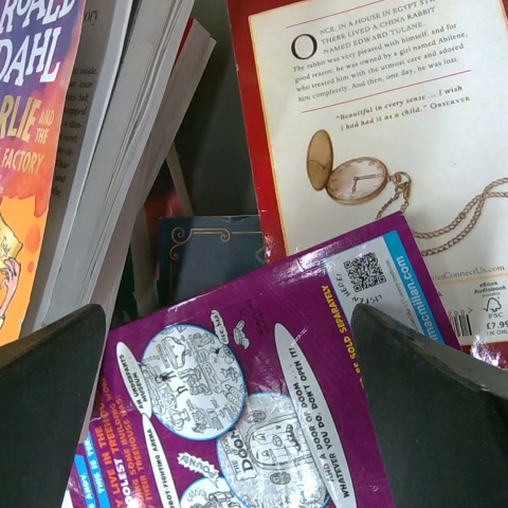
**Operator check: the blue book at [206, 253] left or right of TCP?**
Left.

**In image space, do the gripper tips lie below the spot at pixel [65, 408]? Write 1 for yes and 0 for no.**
0.

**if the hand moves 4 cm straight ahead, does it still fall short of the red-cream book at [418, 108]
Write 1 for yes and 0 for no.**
1

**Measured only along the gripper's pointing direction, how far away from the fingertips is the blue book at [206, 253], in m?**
0.059 m.

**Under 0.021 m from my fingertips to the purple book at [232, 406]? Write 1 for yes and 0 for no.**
0

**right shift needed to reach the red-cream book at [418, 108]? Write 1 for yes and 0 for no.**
1

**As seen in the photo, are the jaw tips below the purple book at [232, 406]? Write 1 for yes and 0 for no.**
0.

